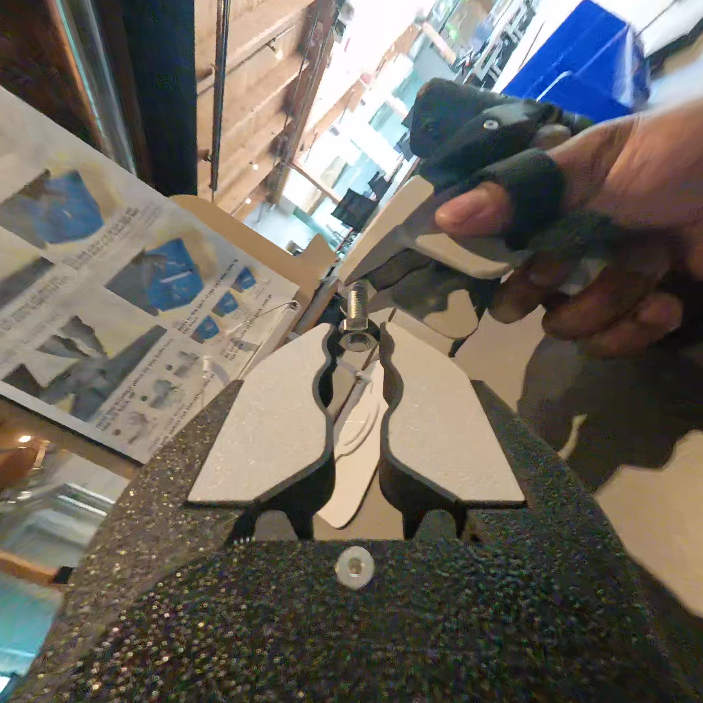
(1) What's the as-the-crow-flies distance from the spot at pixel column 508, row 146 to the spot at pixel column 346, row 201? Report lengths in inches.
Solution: Close to 137.6in.
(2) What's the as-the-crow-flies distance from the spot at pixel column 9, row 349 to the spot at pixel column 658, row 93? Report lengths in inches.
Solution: Close to 27.2in.
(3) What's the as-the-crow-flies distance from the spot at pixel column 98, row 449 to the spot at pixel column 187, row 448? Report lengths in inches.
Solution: Close to 14.3in.
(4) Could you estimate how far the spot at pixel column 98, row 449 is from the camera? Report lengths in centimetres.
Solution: Its depth is about 34.0cm.
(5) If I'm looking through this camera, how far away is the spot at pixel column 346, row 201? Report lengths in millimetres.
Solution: I'd estimate 3310mm.
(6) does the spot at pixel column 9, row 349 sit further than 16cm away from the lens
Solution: Yes.
